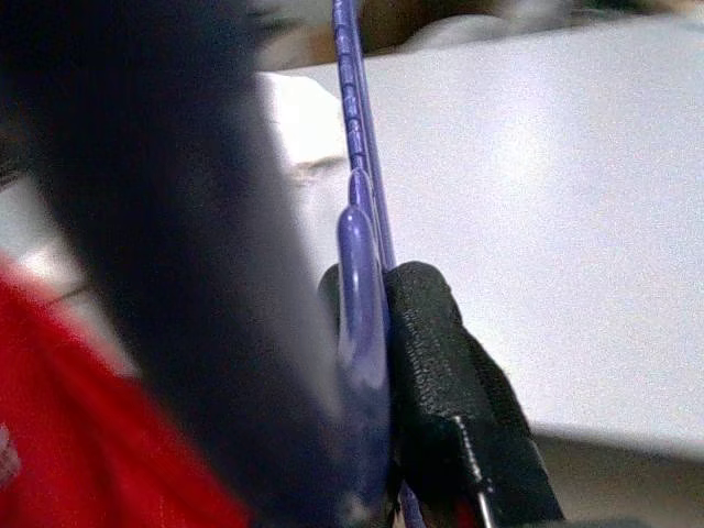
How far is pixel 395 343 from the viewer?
2.69 inches

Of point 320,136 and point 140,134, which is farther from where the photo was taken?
point 320,136

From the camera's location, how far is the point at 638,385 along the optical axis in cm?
19.8

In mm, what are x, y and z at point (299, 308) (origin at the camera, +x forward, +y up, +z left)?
(75, -8, 9)

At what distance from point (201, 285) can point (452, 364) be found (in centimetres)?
3.9

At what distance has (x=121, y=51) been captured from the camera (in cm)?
6.6

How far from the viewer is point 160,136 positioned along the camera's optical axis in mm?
72

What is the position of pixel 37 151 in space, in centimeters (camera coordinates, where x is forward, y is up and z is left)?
(6.3, 1.6, 4.6)

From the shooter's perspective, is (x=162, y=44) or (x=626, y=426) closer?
(x=162, y=44)

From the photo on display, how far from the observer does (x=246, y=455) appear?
2.50 inches

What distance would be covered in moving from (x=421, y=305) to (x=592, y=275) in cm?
22.7

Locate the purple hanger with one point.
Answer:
(358, 220)

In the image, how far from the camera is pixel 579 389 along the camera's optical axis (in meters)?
0.201

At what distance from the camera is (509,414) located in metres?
0.062

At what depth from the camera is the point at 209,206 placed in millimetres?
78

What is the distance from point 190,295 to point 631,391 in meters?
0.206

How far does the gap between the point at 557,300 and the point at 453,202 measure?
12.7 cm

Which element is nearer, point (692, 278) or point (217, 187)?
point (217, 187)
